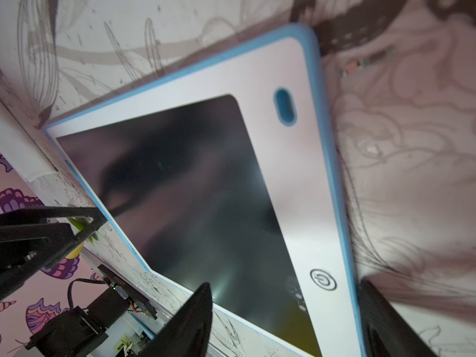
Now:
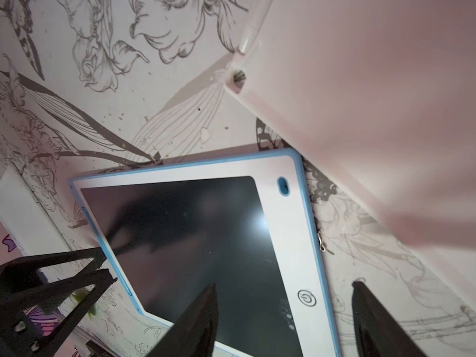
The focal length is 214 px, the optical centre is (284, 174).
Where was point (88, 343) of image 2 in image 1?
[100, 267]
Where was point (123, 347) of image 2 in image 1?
[131, 274]
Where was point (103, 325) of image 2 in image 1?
[107, 250]
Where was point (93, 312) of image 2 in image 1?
[95, 237]
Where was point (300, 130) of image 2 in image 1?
out of view
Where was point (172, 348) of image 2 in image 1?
on the gripper
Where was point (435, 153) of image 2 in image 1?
out of view
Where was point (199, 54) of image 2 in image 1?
out of view
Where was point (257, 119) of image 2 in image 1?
out of view
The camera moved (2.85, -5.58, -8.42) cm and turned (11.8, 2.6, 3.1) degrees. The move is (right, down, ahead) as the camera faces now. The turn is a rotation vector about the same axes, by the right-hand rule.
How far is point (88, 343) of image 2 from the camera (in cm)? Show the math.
In image 1: (100, 267)
Lens distortion: small, but non-square pixels can throw off triangulation
Depth: about 52.7 cm
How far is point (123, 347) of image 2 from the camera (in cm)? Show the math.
In image 1: (131, 274)
Lens distortion: small, but non-square pixels can throw off triangulation
Depth: about 42.5 cm
